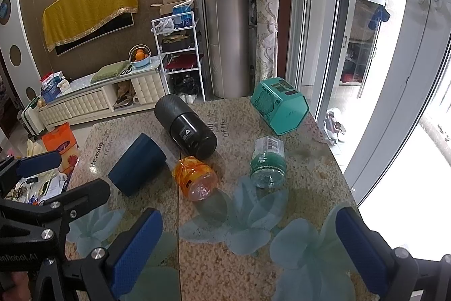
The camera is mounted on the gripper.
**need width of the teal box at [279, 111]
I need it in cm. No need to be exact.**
Roughly 9 cm.

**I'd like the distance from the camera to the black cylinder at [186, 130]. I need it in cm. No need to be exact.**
Roughly 38 cm.

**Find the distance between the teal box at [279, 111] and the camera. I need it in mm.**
Roughly 404 mm.

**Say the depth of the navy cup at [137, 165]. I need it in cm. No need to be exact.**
Roughly 34 cm.

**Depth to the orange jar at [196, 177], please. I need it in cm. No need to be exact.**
Roughly 31 cm.

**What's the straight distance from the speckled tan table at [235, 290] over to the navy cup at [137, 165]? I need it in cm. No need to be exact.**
Roughly 27 cm.

